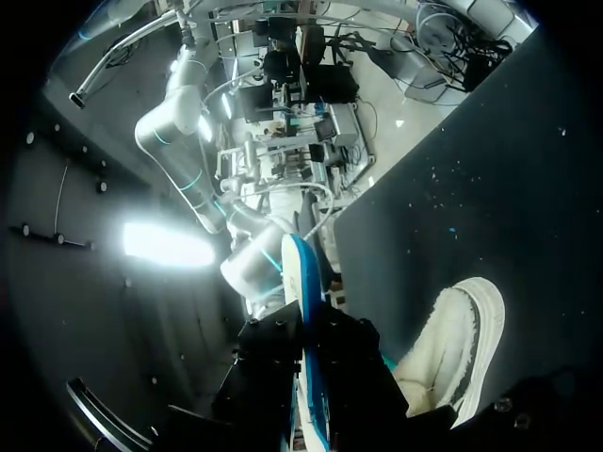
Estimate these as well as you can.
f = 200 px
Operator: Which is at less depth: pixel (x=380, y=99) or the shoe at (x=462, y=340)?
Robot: the shoe at (x=462, y=340)
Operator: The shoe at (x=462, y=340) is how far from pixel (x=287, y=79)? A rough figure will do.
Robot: 322 centimetres
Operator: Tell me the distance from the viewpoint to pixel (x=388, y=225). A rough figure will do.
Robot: 34 centimetres
